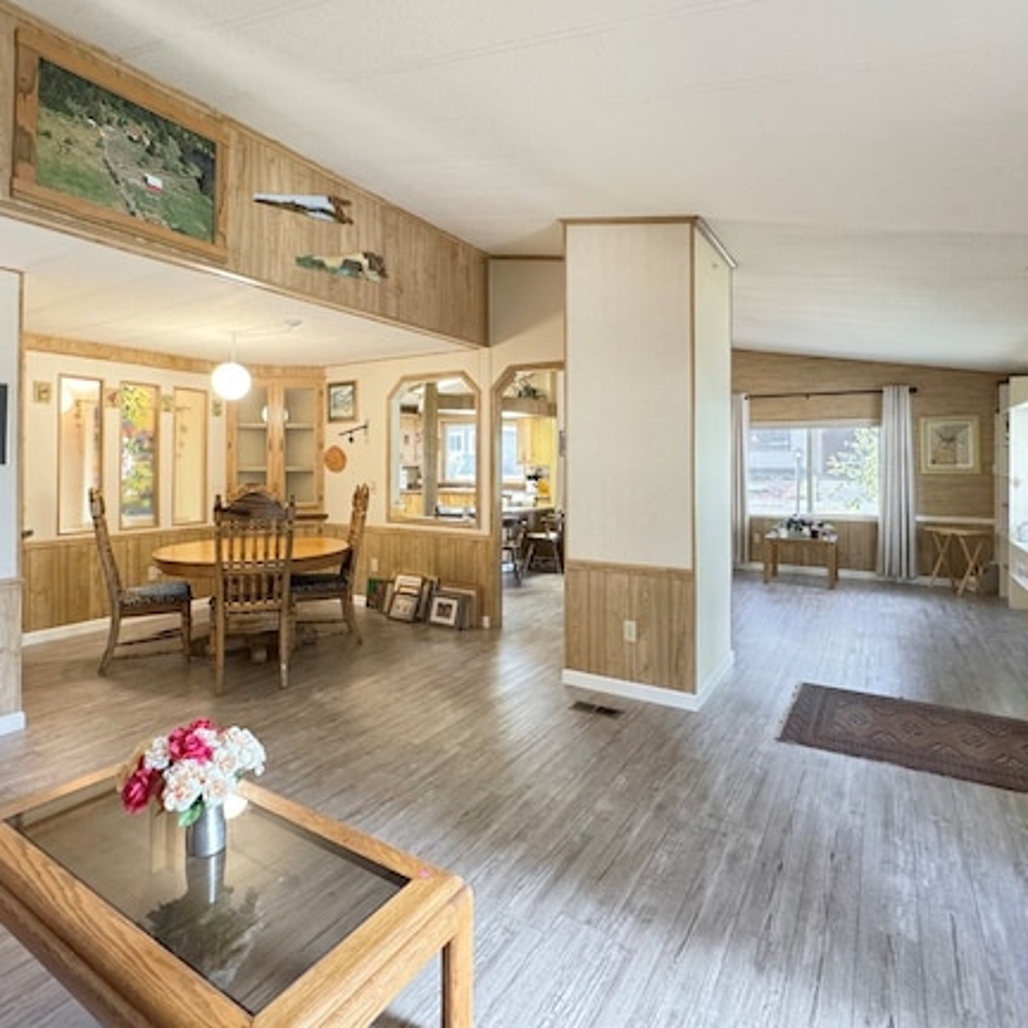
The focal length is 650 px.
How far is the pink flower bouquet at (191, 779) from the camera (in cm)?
167.0
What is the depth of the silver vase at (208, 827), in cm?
170.0
